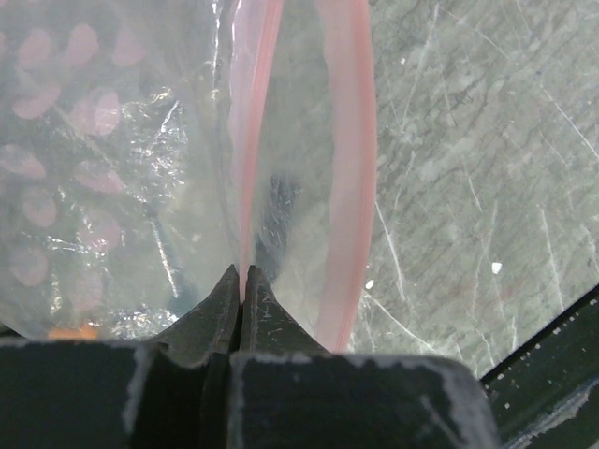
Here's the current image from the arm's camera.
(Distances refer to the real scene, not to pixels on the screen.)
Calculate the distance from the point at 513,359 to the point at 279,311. ~35.0 centimeters.
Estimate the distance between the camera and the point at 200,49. ~28.3 centimeters.
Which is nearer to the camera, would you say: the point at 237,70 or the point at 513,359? The point at 237,70.
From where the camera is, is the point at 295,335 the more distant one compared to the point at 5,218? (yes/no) No.
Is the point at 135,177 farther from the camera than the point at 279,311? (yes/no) Yes.
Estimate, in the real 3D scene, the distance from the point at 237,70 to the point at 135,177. ~10.8 centimeters.
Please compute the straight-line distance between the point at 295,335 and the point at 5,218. ~29.5 centimeters.
